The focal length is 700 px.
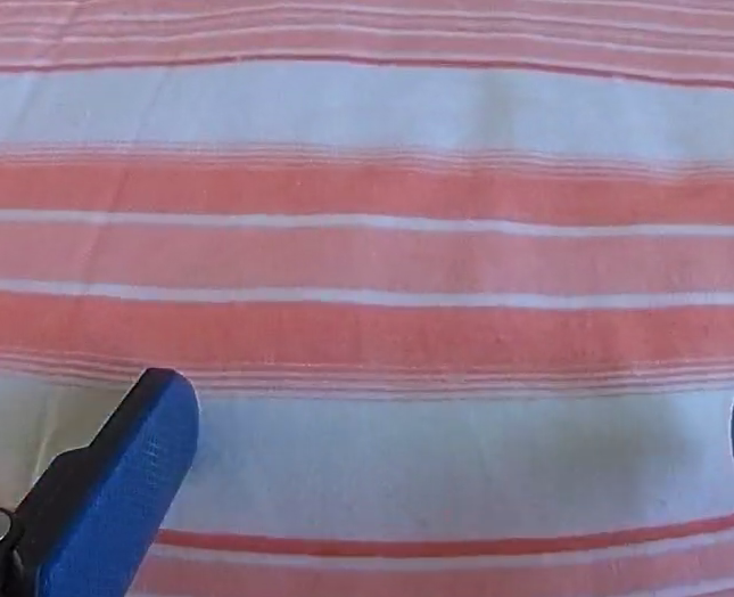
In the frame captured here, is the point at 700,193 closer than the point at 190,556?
No

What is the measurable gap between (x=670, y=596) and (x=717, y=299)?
0.061 m

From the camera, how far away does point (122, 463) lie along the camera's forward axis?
9.2 cm

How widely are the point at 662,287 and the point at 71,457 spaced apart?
111mm

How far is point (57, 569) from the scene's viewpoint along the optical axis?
73 mm

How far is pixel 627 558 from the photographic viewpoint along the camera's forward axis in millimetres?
107

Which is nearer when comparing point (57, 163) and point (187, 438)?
point (187, 438)

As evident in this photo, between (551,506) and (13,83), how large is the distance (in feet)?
0.514

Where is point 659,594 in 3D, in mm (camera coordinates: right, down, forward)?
(47, 51, 104)

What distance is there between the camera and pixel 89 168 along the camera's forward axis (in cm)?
14.6

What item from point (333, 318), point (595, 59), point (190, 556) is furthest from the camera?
point (595, 59)

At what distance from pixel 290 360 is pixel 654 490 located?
0.068 meters

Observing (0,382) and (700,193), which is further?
(700,193)

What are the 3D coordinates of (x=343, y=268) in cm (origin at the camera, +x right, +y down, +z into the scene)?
(-0.5, -0.6, 13.5)

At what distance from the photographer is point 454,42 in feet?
0.539

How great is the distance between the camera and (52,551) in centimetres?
7.4

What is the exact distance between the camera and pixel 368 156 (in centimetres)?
14.7

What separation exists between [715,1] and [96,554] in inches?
8.00

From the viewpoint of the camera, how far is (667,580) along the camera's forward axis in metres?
0.105

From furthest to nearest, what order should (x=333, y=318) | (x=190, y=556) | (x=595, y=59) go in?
1. (x=595, y=59)
2. (x=333, y=318)
3. (x=190, y=556)

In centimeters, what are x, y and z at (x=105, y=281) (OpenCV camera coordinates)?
(-5.2, -0.2, 13.3)

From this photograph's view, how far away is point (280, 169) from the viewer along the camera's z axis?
14.5 centimetres

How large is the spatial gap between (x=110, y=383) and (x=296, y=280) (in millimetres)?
40
